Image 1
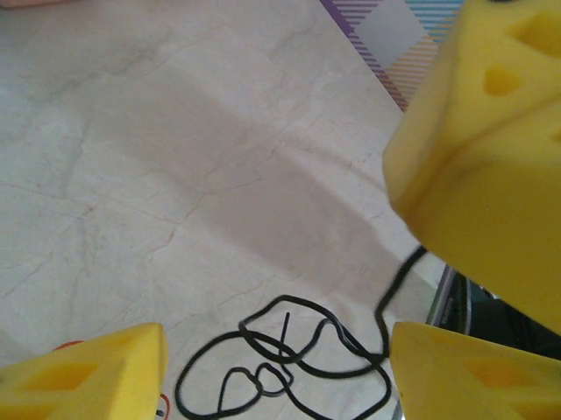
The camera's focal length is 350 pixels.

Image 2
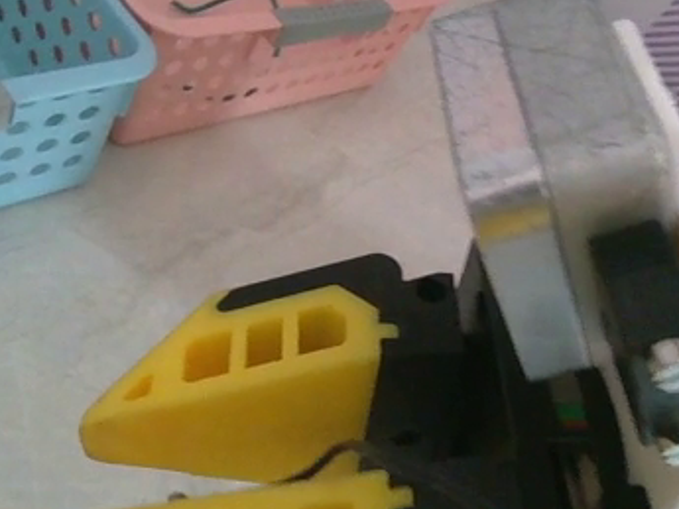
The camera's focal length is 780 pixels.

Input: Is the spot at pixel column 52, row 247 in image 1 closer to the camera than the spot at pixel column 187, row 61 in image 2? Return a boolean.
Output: true
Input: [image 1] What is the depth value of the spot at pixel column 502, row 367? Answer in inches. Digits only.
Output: 2.7
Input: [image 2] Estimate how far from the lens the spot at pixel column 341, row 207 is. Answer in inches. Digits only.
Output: 16.8
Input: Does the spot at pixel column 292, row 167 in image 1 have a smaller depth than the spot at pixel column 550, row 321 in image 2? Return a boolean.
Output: false
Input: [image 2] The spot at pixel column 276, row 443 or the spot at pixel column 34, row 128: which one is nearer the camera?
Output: spot at pixel column 276, row 443
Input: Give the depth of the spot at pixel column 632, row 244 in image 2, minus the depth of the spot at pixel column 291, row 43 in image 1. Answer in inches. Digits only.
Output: -13.9
